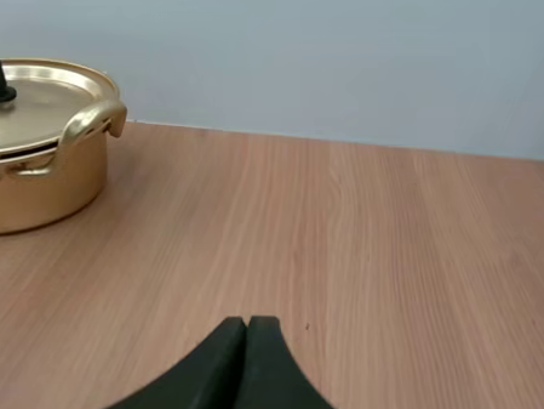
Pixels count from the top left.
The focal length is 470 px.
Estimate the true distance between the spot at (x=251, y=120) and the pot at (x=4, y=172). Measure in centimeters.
Just about 24.2 cm.
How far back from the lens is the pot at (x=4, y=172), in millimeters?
301 mm, roughly.
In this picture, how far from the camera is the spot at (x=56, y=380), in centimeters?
It's roughly 24.7 cm from the lens.
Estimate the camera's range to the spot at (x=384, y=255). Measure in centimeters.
Looks like 33.9 cm.
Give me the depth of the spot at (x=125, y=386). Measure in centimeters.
It's roughly 24.5 cm from the lens.
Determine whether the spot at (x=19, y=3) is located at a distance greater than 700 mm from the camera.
no
